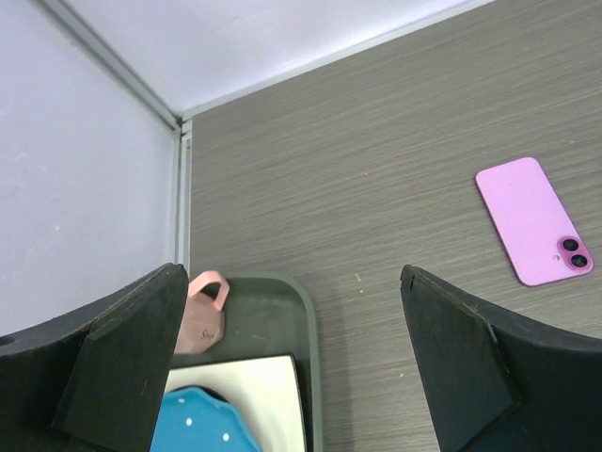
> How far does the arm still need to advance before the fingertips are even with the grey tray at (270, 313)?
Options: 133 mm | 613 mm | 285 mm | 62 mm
133 mm
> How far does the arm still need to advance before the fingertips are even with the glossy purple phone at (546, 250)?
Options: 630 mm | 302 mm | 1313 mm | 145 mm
145 mm
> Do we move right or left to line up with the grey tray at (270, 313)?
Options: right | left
left
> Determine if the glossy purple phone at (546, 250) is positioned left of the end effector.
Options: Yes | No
No
